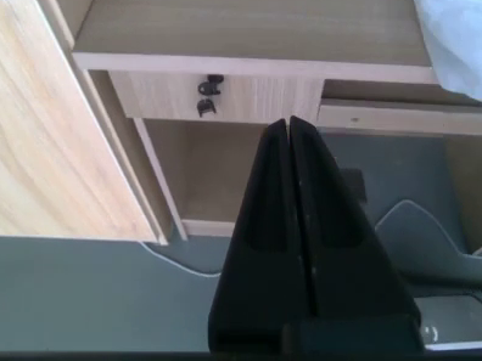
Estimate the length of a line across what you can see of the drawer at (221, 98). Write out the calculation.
Physical span: about 29.3 cm
Endpoints: (119, 94), (319, 102)
Apparent span = sqrt((319 - 119)^2 + (102 - 94)^2) = 200 px
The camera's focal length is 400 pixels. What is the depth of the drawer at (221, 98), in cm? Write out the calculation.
Depth = focal length * physical span / apparent span = 400 * 29.3 / 200 = 58.6 cm
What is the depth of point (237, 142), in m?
1.161
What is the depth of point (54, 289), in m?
1.066
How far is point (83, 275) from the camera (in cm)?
108.9
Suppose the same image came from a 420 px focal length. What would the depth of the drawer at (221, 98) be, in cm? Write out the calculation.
Depth = focal length * physical span / apparent span = 420 * 29.3 / 200 = 61.5 cm
